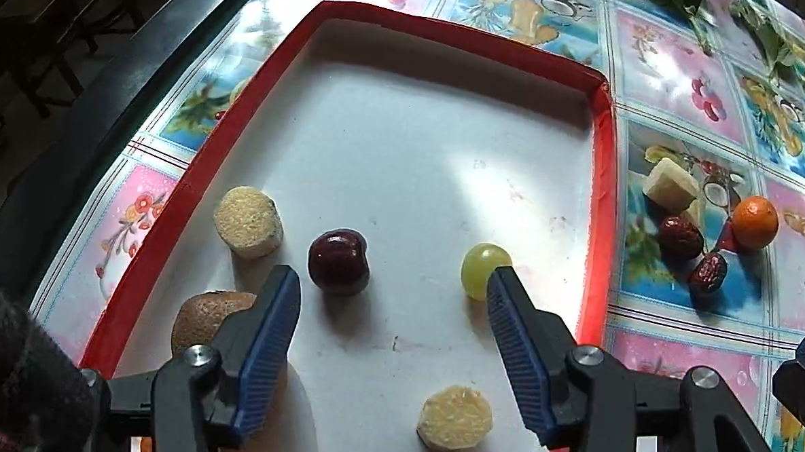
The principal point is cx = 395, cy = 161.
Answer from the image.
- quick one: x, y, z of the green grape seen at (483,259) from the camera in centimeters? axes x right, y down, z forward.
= (3.9, 4.1, 17.8)
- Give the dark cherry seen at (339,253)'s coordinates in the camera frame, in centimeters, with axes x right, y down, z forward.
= (-2.3, 3.7, 17.5)
